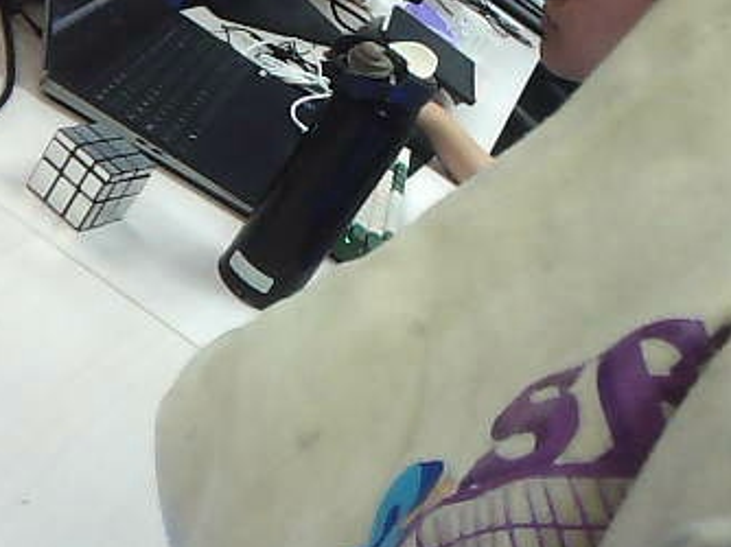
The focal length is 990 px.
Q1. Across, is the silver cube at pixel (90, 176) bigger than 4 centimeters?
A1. yes

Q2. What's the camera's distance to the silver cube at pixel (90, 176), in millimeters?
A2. approx. 768 millimeters

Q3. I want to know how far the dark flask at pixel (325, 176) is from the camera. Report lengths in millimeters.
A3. approx. 798 millimeters

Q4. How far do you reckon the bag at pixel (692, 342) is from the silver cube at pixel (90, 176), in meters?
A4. approx. 0.696 meters

